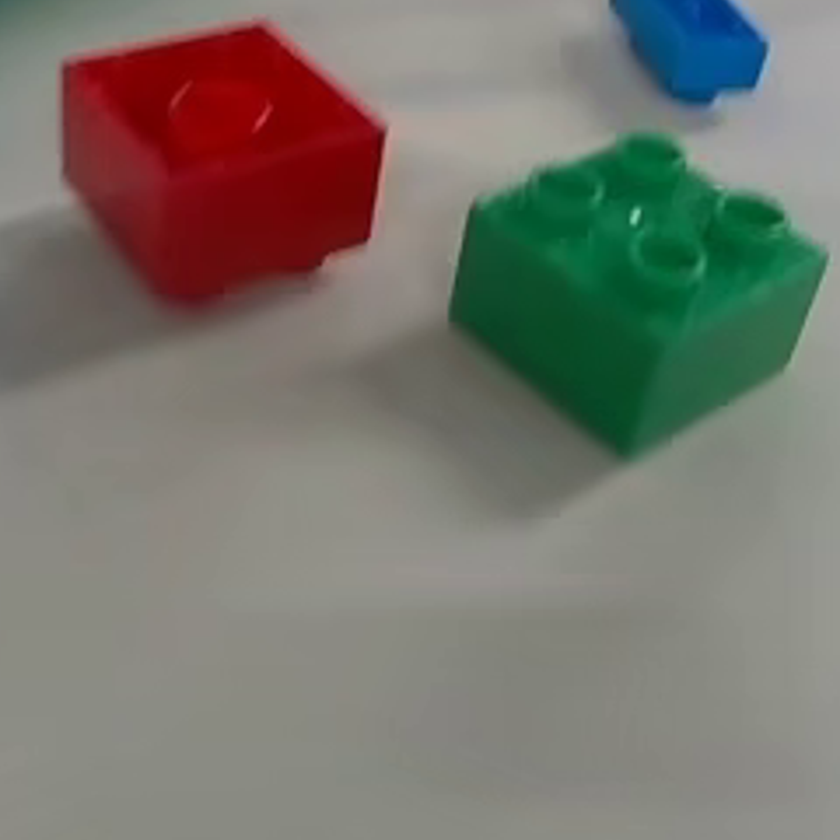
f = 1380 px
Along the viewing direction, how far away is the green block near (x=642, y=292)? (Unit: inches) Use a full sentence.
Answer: The green block near (x=642, y=292) sits 6.3 inches from the camera.
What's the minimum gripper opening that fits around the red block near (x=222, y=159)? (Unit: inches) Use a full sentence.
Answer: The red block near (x=222, y=159) is approximately 1.7 inches in width.
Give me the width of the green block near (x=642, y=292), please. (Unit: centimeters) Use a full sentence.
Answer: From the image, the width of the green block near (x=642, y=292) is estimated at 4.0 centimeters.
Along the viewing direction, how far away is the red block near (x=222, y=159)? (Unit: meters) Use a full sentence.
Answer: Along the camera's viewing axis, the red block near (x=222, y=159) is 0.179 meters out.
